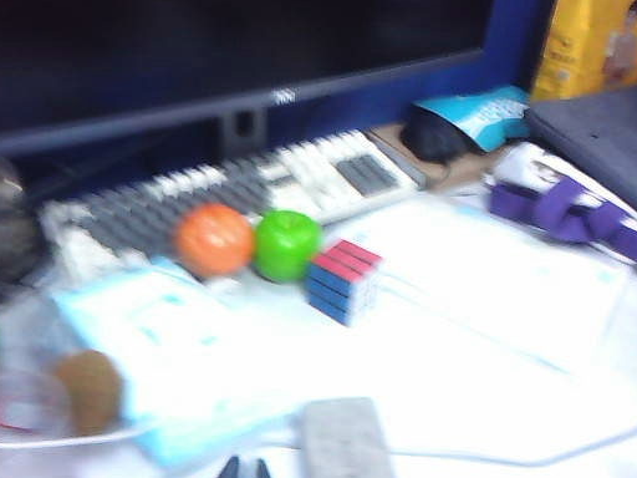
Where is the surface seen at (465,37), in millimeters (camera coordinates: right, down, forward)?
(186, -254, 722)

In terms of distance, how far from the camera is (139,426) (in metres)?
0.42

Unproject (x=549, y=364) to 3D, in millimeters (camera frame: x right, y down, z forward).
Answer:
(217, 118, 542)

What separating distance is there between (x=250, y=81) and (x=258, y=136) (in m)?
0.16

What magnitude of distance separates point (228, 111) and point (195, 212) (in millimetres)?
113

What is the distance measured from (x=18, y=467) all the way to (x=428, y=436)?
0.30 m

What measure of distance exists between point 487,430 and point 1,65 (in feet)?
1.64

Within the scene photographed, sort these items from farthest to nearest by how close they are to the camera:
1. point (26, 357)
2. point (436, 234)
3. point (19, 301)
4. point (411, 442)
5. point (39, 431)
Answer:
point (436, 234) → point (19, 301) → point (26, 357) → point (411, 442) → point (39, 431)

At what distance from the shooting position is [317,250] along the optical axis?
0.61 m

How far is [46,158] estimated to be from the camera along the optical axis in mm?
601

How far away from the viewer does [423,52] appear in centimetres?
69.6

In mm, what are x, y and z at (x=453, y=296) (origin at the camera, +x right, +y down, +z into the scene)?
(144, 62, 607)

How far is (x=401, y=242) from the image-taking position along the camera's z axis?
68.4 centimetres

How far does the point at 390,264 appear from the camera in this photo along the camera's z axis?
2.124ft

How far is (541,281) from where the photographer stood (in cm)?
63.3

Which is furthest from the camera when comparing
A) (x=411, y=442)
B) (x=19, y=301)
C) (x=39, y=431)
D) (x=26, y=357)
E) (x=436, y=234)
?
(x=436, y=234)

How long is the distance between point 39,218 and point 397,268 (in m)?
0.41

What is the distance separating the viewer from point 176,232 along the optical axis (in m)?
0.57

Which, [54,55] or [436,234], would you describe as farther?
[436,234]

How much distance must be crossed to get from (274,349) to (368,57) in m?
0.35

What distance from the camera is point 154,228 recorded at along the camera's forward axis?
2.052ft

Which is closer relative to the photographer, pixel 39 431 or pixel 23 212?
pixel 39 431

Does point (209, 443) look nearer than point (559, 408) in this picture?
Yes
